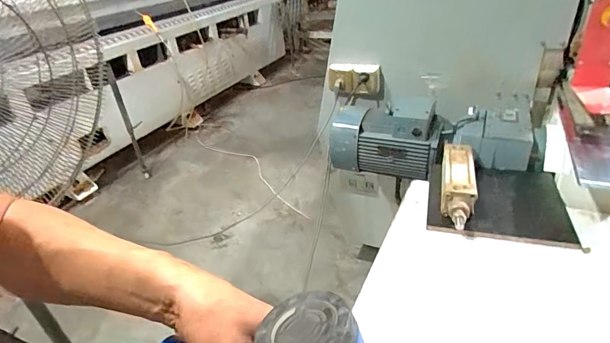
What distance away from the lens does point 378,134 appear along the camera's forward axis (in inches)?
42.65

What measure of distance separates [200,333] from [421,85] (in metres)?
1.153

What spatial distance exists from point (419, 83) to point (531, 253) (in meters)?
0.693

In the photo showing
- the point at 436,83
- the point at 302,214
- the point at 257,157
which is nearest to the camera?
the point at 436,83

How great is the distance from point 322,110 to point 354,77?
18.7cm

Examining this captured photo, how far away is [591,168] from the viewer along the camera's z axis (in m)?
0.703

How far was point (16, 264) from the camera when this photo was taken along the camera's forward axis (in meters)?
0.349

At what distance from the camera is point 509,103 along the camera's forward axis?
1.149 m

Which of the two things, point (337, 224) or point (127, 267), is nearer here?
point (127, 267)

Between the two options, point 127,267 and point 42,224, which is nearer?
point 127,267

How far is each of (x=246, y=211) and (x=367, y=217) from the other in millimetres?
787

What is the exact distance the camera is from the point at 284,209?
7.560 feet

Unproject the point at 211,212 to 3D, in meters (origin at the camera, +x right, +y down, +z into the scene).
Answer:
(-0.627, 0.275, 2.488)

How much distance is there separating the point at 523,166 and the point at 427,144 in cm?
23.7

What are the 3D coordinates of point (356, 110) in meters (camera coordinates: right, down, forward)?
(0.159, -0.186, 1.141)

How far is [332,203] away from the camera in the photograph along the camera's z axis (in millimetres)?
2502

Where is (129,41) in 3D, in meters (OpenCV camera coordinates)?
(-1.218, -0.899, 2.567)

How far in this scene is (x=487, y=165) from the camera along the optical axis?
0.948 meters

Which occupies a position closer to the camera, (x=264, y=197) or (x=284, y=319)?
(x=284, y=319)

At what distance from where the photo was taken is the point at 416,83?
124.6 centimetres

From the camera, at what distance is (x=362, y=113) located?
1123mm

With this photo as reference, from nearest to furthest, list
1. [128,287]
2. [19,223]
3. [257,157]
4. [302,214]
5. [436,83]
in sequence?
[128,287], [19,223], [436,83], [302,214], [257,157]

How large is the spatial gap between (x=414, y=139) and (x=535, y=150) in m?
0.295
